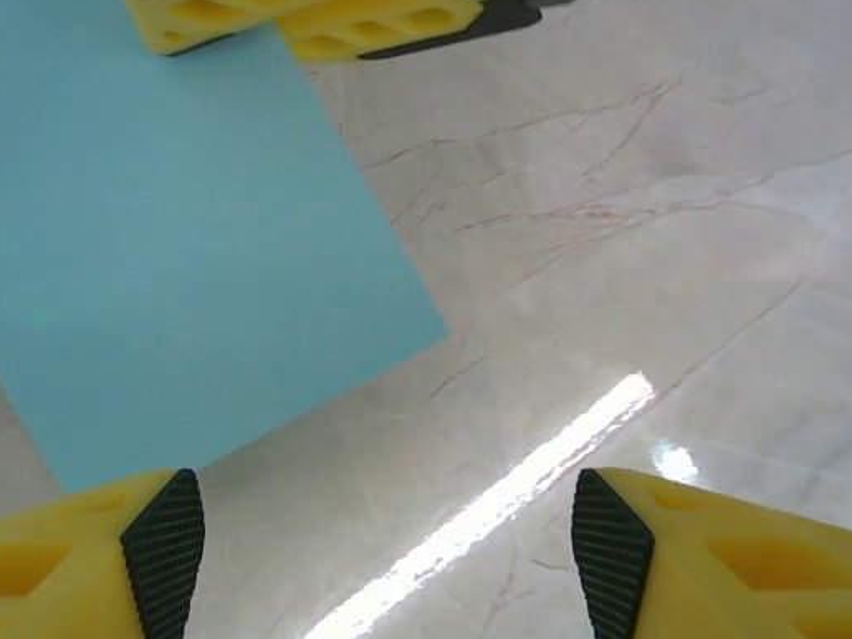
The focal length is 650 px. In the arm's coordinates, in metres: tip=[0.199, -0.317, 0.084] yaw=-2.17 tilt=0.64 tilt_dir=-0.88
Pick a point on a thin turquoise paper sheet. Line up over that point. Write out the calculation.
Thin turquoise paper sheet: at (164, 250)
Where the gripper would land: (328, 444)
Offset right in the picture ≈ -0.037 m
Offset up in the picture ≈ 0.041 m
Picture right, in the arm's axes = (cos(yaw), sin(yaw)) = (cos(-2.17), sin(-2.17)) = (-0.564, -0.826)
Picture up, in the arm's axes = (-sin(yaw), cos(yaw)) = (0.826, -0.564)
Move = offset right × picture right + offset up × picture up = -0.037 × (-0.564, -0.826) + 0.041 × (0.826, -0.564) = (0.055, 0.007) m
Target = tip + move = (0.199, -0.317) + (0.055, 0.007) = (0.254, -0.310) m
Length of the move = √(0.055² + 0.007²) = 0.055 m
Lined up before the move (within 0.02 m)? 0.055 ≥ 0.02, so no
